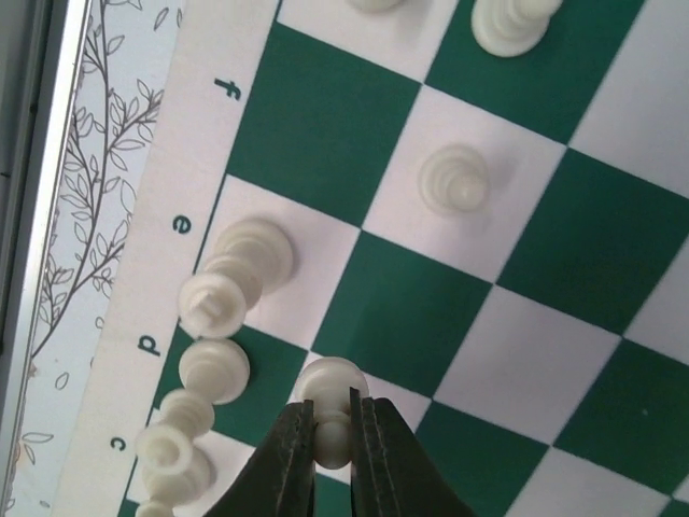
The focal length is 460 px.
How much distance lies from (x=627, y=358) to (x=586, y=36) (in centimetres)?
8.1

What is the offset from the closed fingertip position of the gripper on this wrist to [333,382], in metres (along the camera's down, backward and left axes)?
(-0.009, 0.000, 0.002)

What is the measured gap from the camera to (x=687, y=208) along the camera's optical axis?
4.38 inches

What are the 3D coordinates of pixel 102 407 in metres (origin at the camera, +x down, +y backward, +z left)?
(0.045, -0.137, 0.074)

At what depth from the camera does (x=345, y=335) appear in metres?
0.126

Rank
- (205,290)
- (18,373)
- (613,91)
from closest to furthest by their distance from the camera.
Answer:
(205,290) < (613,91) < (18,373)

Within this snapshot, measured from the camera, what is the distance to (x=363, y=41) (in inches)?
4.14

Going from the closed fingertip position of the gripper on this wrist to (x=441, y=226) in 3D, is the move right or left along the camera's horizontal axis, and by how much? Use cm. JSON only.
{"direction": "right", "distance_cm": 2.5}

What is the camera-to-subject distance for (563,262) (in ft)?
0.383

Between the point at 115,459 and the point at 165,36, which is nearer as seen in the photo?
the point at 165,36

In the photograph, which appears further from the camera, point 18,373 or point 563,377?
point 18,373

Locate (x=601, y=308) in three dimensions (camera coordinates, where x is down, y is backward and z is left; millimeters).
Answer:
(13, -119, -66)

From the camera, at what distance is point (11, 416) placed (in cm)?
15.3

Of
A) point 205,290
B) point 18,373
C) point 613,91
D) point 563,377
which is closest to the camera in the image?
point 205,290

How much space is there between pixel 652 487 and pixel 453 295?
0.272 ft

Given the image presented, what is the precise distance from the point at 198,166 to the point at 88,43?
39 millimetres

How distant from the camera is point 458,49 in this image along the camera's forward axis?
0.343ft

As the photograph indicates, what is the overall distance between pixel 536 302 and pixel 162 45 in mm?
112

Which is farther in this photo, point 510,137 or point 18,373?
point 18,373

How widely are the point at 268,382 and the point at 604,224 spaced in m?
0.097

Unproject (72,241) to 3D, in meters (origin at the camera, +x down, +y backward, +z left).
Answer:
(-0.005, -0.124, 0.075)

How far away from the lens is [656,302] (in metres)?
0.118

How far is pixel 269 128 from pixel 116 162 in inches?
1.64

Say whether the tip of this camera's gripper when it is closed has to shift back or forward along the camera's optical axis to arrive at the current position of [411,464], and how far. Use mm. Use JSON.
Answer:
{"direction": "back", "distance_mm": 29}

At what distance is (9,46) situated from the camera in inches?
4.63

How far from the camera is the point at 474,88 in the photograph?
10.7 centimetres

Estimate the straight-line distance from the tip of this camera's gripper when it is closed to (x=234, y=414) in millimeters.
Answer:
52
